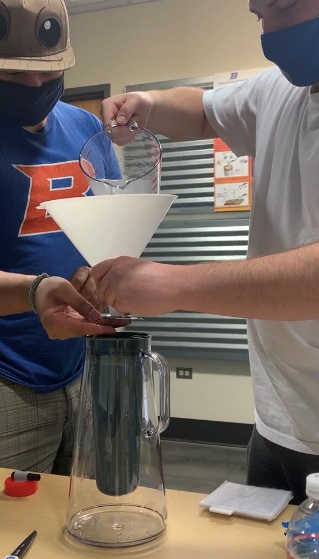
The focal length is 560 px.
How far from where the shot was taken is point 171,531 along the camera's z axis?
33.1 inches

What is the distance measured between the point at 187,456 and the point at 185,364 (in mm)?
541

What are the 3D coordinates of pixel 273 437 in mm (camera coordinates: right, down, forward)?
(216, 297, 1076)

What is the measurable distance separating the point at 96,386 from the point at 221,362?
8.71 ft

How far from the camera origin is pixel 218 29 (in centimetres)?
336

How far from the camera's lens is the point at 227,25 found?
3338 millimetres

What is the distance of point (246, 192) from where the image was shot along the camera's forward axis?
3338mm

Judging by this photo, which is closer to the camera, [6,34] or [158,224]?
[158,224]

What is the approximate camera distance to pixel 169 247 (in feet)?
11.6

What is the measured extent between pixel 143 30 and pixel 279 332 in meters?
3.01

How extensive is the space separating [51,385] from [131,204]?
2.04 ft

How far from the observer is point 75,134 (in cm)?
139

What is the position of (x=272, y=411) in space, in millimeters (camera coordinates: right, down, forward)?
(217, 251, 1091)

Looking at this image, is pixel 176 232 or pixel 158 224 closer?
pixel 158 224

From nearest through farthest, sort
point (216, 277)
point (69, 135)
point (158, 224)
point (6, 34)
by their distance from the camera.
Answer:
point (216, 277)
point (158, 224)
point (6, 34)
point (69, 135)

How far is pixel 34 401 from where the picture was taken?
125 centimetres

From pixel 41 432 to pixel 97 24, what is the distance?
3.11m

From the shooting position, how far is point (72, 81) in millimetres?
3705

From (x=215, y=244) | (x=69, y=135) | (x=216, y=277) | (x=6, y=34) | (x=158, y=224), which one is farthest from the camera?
(x=215, y=244)

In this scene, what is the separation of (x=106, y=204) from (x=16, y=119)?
58cm

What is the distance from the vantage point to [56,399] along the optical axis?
1.28 m

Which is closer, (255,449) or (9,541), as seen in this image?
(9,541)

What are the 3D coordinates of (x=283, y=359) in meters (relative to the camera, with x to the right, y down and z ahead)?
(0.23, 0.15, 1.05)
